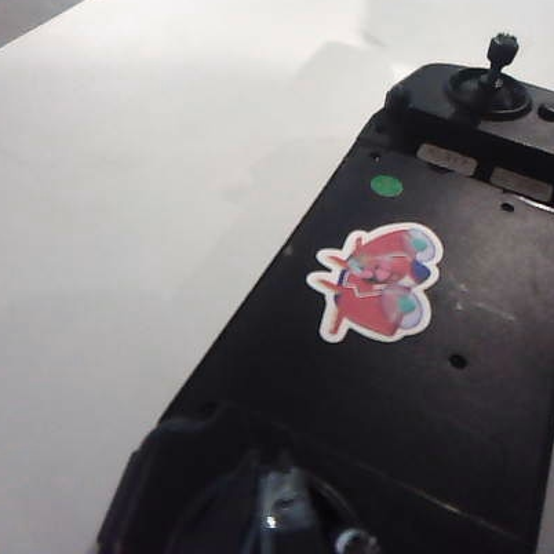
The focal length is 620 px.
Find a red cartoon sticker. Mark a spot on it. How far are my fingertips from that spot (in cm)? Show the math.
Where the fingertips would meet: at (266, 475), depth ≈ 9.5 cm
Red cartoon sticker: at (385, 268), depth ≈ 17.1 cm
Forward = object depth - fingertip depth = 17.1 - 9.5 = 7.6 cm
Right of the fingertips ≈ 2.5 cm
Down from the fingertips ≈ -2.6 cm
Total distance = √(forward² + right² + down²) = √(7.6² + 2.5² + (-2.6)²) = 8.4 cm
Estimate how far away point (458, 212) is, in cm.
19.2
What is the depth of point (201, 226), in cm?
20.1
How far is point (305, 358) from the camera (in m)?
0.145
